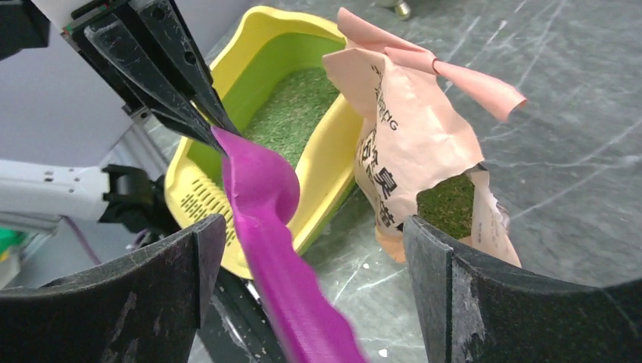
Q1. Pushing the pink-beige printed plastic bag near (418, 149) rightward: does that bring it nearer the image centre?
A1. no

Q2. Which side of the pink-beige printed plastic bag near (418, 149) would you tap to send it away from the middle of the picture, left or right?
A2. left

